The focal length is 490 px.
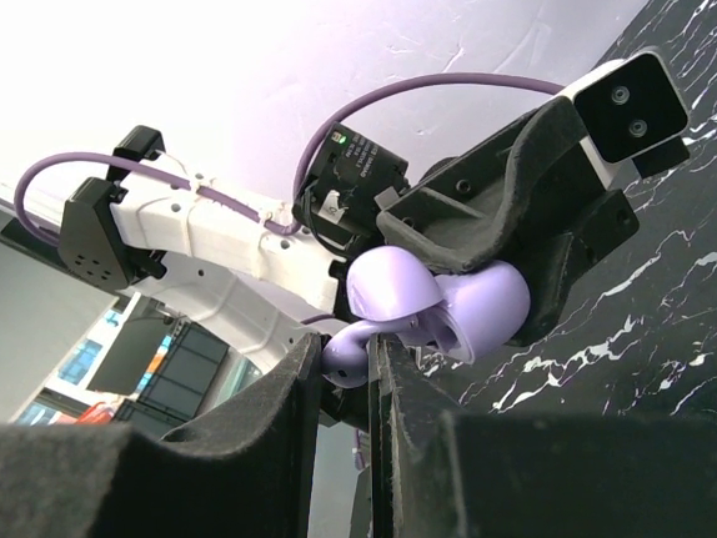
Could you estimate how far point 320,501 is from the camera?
69.5 centimetres

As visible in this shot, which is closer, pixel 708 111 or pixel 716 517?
pixel 716 517

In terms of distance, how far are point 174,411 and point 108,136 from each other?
200.1cm

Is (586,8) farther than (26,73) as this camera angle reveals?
No

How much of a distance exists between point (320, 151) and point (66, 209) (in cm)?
20.5

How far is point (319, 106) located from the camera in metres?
0.70

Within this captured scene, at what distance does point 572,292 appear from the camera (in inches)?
15.62

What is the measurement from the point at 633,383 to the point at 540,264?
0.535ft

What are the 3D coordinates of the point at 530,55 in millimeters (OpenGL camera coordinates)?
(214, 266, -610)

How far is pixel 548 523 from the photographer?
0.095 feet

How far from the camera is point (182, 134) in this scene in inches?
30.33

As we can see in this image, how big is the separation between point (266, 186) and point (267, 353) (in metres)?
0.37

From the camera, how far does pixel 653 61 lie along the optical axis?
0.726ft

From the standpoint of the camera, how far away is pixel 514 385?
40.8 cm

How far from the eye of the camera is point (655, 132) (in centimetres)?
23.2

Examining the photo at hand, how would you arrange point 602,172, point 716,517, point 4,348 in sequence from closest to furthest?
point 716,517
point 602,172
point 4,348

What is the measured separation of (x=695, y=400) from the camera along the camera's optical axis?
0.25 meters

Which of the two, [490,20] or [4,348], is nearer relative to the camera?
[490,20]

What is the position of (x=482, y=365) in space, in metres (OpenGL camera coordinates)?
(0.121, -0.093, -0.470)

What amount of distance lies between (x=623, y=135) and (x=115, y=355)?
1051mm

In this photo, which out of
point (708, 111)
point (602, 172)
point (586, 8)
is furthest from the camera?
point (586, 8)

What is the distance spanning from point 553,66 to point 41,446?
2.260 feet

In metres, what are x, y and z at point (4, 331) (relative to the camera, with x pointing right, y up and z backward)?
(-1.972, -0.349, -2.763)
